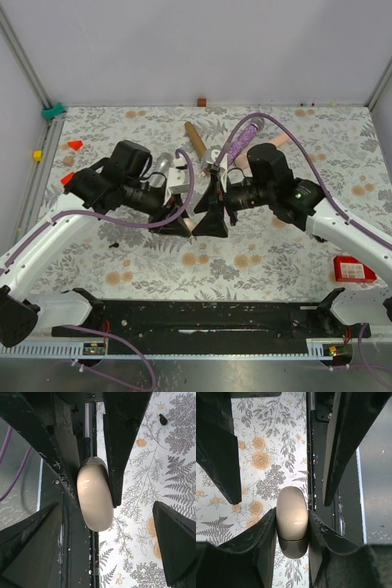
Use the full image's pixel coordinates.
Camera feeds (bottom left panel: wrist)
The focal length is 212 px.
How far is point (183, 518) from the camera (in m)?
0.108
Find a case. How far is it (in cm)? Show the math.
Pixel: (94, 500)
Opposite edges: (88, 458), (101, 531)
Apparent size = sqrt((101 - 88)^2 + (531 - 458)^2) = 74 px
Physical size ≈ 5.4 cm
Depth = focal length * physical size / apparent size = 212 * 5.4 / 74 = 15.5 cm
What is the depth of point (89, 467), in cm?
14.5
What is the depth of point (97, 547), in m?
0.399
